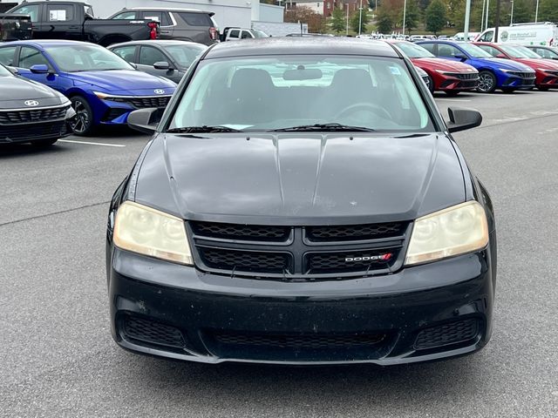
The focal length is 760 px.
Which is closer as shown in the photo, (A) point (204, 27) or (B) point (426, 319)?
(B) point (426, 319)

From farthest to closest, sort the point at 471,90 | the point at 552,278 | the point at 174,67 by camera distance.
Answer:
1. the point at 471,90
2. the point at 174,67
3. the point at 552,278

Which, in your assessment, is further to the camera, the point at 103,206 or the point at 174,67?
the point at 174,67

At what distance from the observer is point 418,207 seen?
314 centimetres

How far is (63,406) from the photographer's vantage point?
10.4 ft

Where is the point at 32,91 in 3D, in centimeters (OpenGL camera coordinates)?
(-324, 155, -998)

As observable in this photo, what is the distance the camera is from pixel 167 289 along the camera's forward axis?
3010 millimetres

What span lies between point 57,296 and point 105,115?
7.47 meters

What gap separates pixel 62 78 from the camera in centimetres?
1206

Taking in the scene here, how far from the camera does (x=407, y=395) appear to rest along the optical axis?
10.7 ft

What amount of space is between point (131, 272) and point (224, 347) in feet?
1.61

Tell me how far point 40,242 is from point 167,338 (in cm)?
301

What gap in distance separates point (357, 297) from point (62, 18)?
21.5 m

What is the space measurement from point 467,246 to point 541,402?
0.74m

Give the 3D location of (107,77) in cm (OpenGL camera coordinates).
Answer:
(-271, 209, -1202)

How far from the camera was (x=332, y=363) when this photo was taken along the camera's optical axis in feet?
9.86

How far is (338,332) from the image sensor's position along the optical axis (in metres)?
2.95

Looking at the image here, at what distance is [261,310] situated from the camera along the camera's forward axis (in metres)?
2.93

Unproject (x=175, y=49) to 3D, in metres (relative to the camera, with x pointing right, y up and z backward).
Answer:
(-2.14, 3.31, -15.70)

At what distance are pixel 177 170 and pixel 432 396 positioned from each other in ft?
4.98

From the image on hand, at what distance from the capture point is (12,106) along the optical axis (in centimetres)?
952

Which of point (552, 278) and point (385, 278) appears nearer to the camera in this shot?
point (385, 278)

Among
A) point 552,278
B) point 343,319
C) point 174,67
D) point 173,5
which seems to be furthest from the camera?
point 173,5
